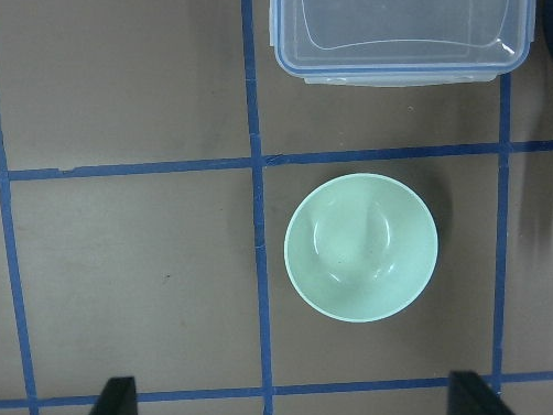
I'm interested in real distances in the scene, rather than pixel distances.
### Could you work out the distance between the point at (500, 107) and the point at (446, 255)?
15.3 centimetres.

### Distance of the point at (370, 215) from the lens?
50.0 centimetres.

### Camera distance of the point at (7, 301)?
50.7 centimetres.

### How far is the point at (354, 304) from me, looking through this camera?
48.2 centimetres.

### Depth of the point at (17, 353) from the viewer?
51.8 centimetres.

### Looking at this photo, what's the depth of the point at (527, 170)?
50.4 centimetres.

